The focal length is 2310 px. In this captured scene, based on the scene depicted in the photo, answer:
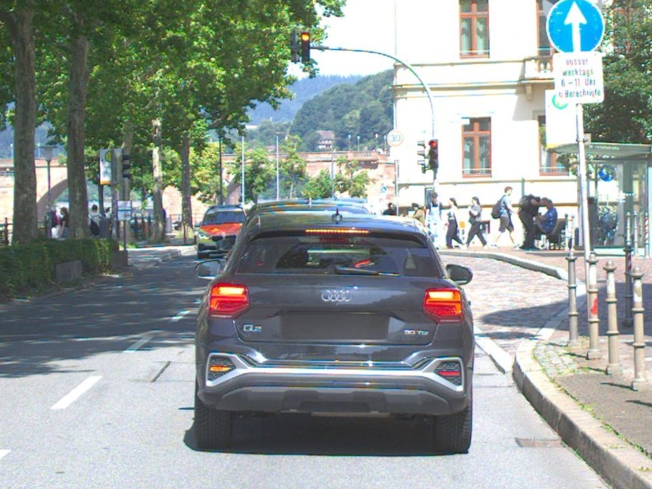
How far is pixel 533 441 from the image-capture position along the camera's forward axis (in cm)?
1577

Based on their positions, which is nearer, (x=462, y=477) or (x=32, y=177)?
(x=462, y=477)

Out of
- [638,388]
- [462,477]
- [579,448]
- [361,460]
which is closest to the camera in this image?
[462,477]

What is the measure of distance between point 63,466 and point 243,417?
1.18m

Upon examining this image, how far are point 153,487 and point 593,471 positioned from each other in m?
2.83

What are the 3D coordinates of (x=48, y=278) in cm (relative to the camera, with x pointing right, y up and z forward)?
(-533, -65, 4441)

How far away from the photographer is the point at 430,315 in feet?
46.1

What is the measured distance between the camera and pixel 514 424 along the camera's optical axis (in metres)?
17.1

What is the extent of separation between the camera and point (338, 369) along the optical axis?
45.7 ft

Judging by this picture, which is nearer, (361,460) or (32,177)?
(361,460)

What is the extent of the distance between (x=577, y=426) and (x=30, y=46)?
4621 centimetres

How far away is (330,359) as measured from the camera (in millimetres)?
13859

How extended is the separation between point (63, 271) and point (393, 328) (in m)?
33.6

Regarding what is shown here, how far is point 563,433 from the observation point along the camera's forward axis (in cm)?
1621

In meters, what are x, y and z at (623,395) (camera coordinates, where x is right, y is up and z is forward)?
(2.19, -1.11, 17.01)

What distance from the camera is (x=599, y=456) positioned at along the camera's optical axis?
1460 cm

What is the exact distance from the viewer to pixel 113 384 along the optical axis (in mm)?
19894

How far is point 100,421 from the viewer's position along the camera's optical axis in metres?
16.7

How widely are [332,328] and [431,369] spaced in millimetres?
666

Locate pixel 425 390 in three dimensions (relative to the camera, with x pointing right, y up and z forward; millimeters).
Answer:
(599, -880, 13985)

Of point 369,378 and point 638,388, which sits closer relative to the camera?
point 369,378

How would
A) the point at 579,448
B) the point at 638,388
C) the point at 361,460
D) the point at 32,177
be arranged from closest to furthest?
the point at 361,460, the point at 579,448, the point at 638,388, the point at 32,177

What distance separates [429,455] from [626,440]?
131cm
